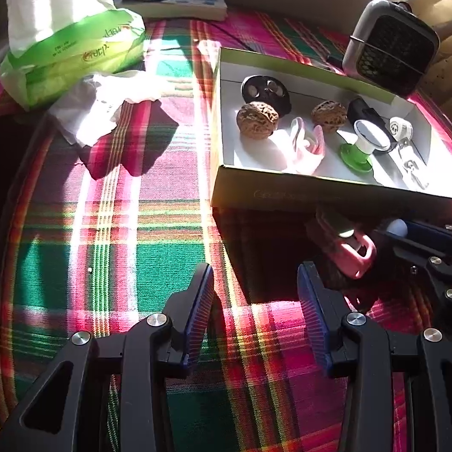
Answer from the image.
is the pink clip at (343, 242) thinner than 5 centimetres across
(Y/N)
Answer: Y.
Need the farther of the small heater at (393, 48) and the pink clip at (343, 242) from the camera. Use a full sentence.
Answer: Between the small heater at (393, 48) and the pink clip at (343, 242), the object deeper in the scene is the small heater.
